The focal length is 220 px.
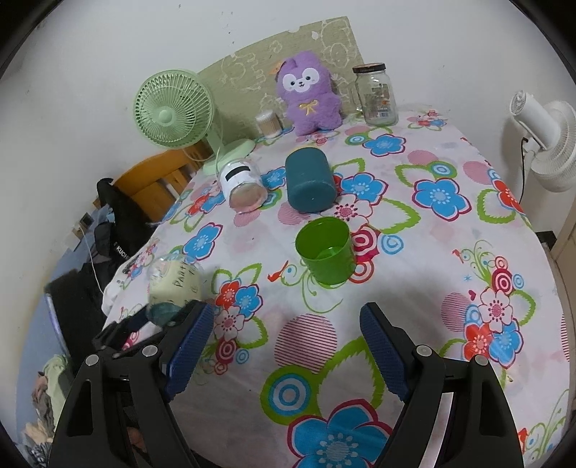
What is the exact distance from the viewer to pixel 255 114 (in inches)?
22.48

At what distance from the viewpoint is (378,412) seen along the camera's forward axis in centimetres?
12.1

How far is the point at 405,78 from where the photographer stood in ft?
1.274

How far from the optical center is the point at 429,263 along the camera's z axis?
0.183 m

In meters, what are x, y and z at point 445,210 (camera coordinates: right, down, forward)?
(0.188, -0.042, 0.210)

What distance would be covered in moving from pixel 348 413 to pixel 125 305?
0.415m

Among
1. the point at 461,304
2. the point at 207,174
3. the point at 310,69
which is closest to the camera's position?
the point at 461,304

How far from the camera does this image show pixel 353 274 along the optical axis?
0.213 m

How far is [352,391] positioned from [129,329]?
23.2 centimetres

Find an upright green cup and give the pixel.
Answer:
(326, 250)

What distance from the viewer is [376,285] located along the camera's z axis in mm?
194

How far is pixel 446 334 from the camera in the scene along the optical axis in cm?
13.6

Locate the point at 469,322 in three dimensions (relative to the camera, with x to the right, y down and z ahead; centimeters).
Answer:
(15.5, 6.4, 13.1)

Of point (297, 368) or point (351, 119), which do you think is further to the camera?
point (351, 119)

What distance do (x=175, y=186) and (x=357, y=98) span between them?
29.15 inches

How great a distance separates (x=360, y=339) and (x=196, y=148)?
72.2cm

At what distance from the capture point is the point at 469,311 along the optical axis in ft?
0.448

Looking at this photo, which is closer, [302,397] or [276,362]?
[302,397]
